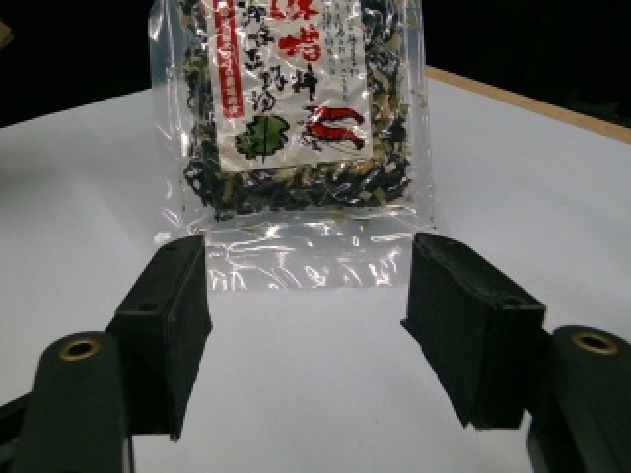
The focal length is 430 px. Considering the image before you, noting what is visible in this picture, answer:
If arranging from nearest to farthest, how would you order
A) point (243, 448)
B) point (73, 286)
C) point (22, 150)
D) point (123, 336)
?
point (123, 336) → point (243, 448) → point (73, 286) → point (22, 150)

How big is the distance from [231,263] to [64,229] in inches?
5.57

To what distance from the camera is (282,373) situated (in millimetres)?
222

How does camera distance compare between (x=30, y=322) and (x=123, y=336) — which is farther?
(x=30, y=322)

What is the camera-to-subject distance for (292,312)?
0.829ft

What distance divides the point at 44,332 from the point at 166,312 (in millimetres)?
225

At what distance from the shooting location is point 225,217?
0.30 metres

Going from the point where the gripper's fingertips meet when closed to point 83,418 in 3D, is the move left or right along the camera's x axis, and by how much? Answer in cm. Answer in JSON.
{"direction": "left", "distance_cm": 2.6}

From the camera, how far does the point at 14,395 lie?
8.26 inches

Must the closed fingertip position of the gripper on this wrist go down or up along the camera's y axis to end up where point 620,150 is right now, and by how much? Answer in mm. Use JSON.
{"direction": "up", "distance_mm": 80}

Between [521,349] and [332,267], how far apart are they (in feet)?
0.69

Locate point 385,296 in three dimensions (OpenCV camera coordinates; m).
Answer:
(0.041, 0.036, 0.263)

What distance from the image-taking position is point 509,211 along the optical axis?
32.6cm

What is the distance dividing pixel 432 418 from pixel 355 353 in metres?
0.05

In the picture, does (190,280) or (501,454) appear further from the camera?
(501,454)

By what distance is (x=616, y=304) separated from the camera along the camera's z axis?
26.1cm

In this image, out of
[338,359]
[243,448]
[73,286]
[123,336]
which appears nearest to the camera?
[123,336]

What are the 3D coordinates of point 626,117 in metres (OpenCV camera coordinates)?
(1.280, -0.496, 1.902)

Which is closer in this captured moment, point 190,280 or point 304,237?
point 190,280

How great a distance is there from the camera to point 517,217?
0.32m

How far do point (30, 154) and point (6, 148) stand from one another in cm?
3.6

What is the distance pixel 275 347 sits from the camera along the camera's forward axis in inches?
9.19

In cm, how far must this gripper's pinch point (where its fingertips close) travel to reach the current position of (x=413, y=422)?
13.0

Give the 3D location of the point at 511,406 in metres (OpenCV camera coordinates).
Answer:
(0.033, 0.029, 0.076)

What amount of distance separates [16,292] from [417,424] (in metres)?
0.26

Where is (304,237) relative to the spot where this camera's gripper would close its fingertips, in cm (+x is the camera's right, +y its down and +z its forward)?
(-0.6, -0.6, 18.5)

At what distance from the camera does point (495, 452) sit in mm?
195
